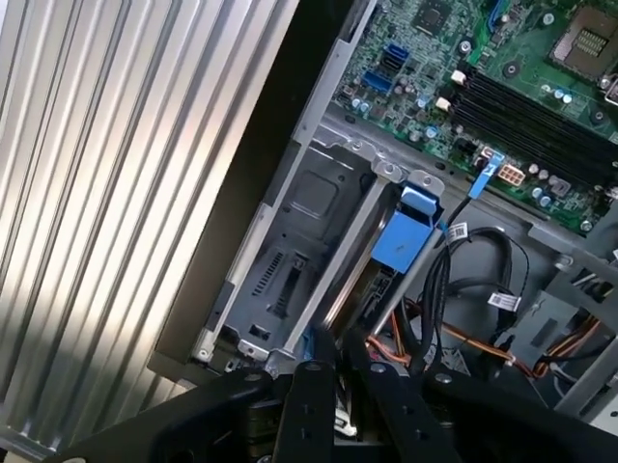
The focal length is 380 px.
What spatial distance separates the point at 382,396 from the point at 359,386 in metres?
0.016

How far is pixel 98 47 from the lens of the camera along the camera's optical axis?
34.4cm

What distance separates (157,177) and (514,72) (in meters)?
0.322

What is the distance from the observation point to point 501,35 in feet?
0.929

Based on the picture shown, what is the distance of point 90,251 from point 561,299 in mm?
450

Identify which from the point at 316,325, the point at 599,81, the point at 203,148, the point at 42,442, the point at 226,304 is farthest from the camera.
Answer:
the point at 42,442

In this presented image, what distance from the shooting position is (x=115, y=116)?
0.358 metres

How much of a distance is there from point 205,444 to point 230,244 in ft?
0.329

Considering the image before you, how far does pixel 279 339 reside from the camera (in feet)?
0.751

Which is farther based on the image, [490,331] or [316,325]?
[490,331]

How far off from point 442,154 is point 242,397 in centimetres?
26.9

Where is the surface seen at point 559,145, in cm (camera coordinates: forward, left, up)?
(29.4, -19.5, 7.1)

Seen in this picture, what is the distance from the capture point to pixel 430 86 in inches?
11.76

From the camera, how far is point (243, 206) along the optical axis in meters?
0.177

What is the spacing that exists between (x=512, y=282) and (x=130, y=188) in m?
0.374

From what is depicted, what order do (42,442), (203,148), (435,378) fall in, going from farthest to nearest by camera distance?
(42,442) → (203,148) → (435,378)

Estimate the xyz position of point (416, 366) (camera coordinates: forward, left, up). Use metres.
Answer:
(0.214, -0.060, -0.073)

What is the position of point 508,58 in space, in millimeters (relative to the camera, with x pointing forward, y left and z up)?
(287, -151, 135)

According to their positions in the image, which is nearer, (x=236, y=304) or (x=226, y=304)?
(x=226, y=304)

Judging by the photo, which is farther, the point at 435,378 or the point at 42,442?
the point at 42,442

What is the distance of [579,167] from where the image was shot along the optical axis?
295 millimetres

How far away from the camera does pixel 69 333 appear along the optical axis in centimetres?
43.4

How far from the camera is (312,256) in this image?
36.6 centimetres
